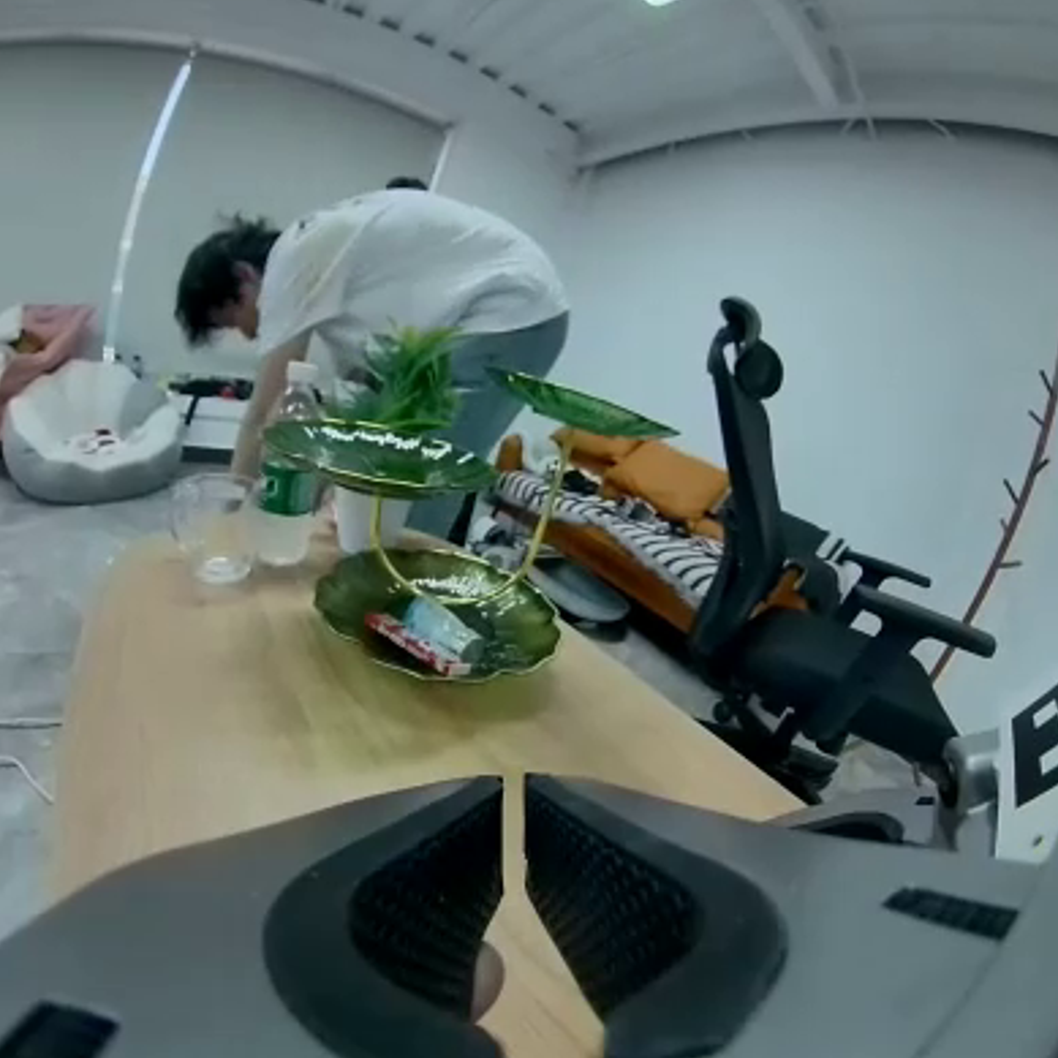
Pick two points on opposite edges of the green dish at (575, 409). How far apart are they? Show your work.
Physical size: about 12.8 cm
Opposite edges: (500, 384), (658, 437)
Size in the image = sqrt((658 - 500)^2 + (437 - 384)^2) = 167 px
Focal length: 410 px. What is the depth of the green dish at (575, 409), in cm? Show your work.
Depth = focal length * physical size / size in the image = 410 * 12.8 / 167 = 31.4 cm
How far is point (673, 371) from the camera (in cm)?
209.3
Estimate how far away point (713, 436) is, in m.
1.938
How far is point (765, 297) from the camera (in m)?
1.640
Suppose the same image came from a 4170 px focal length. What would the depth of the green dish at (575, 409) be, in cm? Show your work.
Depth = focal length * physical size / size in the image = 4170 * 12.8 / 167 = 319.6 cm
